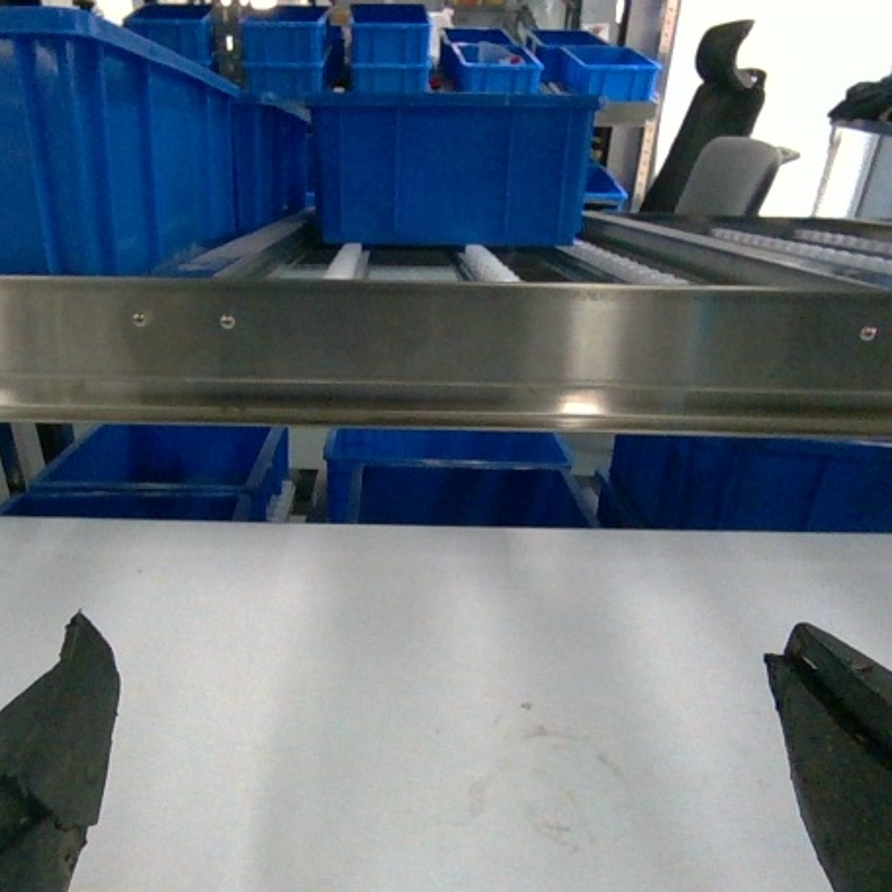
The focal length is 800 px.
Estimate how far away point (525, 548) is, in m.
0.570
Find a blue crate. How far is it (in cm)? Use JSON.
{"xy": [521, 147], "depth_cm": 88.7}
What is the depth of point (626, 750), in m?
0.410
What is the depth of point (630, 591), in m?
0.531
